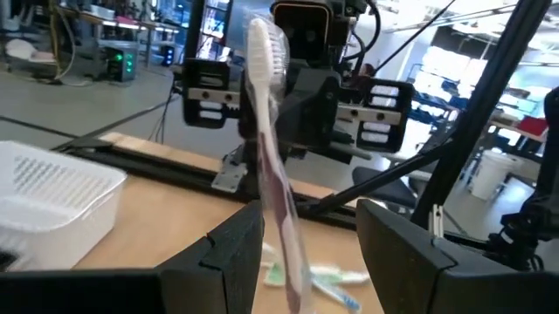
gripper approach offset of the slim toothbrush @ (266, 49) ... 40 mm.
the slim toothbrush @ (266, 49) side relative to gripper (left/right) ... Left.
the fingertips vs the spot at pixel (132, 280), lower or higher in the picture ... Higher.
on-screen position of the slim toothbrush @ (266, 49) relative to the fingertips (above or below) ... Above.
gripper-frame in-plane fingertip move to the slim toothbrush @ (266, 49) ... Left by 17 mm and up by 59 mm.
